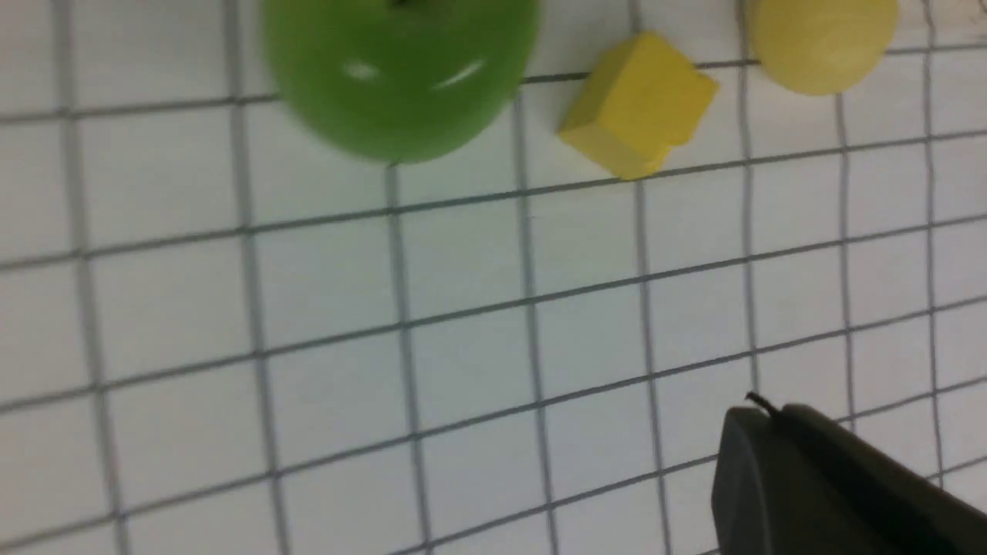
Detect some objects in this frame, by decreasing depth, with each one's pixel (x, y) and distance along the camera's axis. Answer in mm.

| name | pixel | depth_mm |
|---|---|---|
| yellow ball | [807, 47] | 259 |
| yellow block | [643, 99] | 233 |

